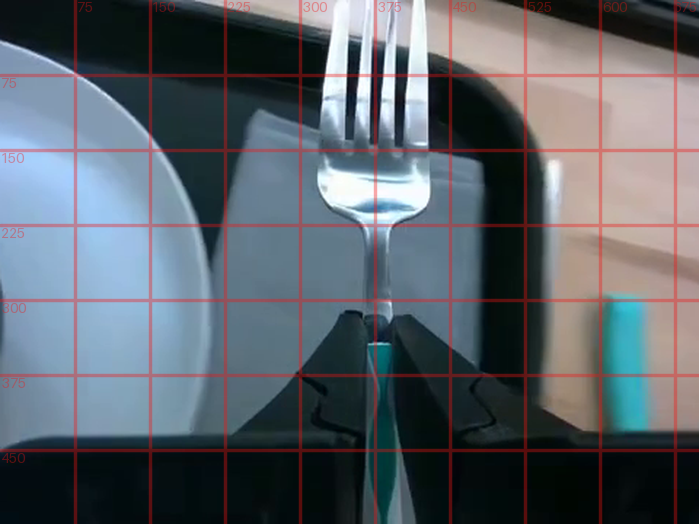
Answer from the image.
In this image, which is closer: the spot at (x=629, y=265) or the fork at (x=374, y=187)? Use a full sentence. The spot at (x=629, y=265) and the fork at (x=374, y=187) differ in depth, and the closer of them is the fork at (x=374, y=187).
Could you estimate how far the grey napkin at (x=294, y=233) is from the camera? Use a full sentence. The range from the camera to the grey napkin at (x=294, y=233) is 0.229 m.
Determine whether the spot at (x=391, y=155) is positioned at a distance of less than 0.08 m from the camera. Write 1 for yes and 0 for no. 0
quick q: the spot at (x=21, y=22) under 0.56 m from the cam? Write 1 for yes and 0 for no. 1
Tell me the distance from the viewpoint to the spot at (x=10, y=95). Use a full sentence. In this image, the depth of the spot at (x=10, y=95) is roughly 0.215 m.
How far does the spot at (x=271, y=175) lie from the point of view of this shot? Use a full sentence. Looking through the camera, the spot at (x=271, y=175) is about 0.236 m away.
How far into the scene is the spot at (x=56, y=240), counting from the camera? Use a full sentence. The picture puts the spot at (x=56, y=240) at a depth of 0.209 m.
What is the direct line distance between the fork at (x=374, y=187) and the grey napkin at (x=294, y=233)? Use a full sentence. The actual distance between the fork at (x=374, y=187) and the grey napkin at (x=294, y=233) is close to 0.101 m.
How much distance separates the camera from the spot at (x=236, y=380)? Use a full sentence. By my estimate, the spot at (x=236, y=380) is 0.205 m from the camera.
